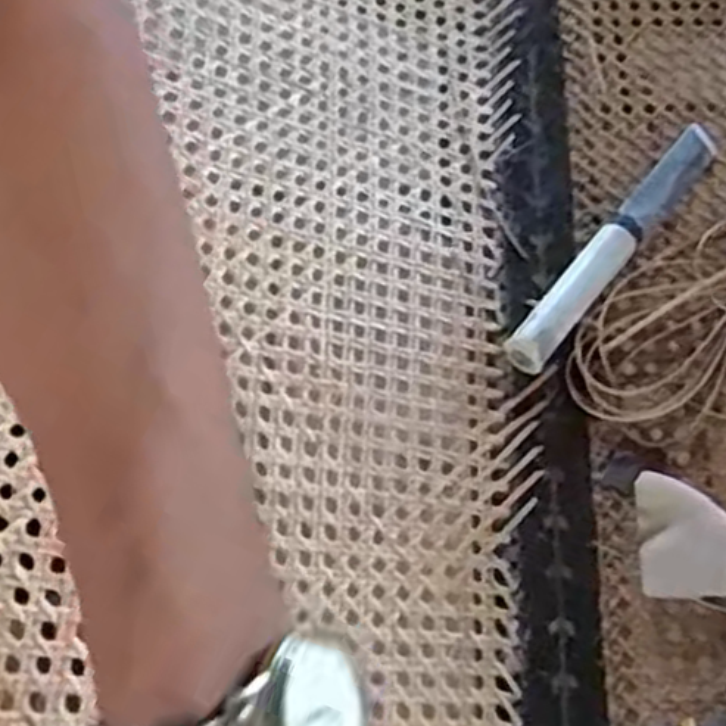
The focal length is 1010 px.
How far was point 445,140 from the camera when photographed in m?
0.574

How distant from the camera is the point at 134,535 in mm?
255

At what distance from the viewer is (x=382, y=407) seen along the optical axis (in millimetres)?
494

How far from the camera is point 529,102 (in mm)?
603

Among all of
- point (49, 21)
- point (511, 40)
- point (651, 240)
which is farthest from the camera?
point (511, 40)

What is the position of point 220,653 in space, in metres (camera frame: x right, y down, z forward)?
(-0.037, 0.076, 0.266)

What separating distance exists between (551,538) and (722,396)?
120 millimetres

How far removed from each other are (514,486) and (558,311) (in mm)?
95

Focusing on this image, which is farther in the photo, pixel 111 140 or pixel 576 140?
pixel 576 140

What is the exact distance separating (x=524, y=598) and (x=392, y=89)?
28.7 centimetres

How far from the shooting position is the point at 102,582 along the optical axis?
0.852 feet

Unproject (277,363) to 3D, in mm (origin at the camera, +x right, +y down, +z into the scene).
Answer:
(-40, 0, 472)

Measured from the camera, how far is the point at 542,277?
0.557 meters

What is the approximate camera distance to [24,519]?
1.293ft

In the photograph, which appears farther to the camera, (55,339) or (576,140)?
(576,140)

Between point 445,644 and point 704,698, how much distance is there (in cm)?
12.6

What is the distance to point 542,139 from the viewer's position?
1.946 feet

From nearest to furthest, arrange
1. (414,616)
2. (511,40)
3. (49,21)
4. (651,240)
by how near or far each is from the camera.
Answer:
(49,21) → (414,616) → (651,240) → (511,40)

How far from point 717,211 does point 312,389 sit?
0.263 meters

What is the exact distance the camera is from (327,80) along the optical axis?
0.551 m

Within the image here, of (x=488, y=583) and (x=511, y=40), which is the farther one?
(x=511, y=40)

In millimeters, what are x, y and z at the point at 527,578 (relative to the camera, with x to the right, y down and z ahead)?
(81, 106, 498)
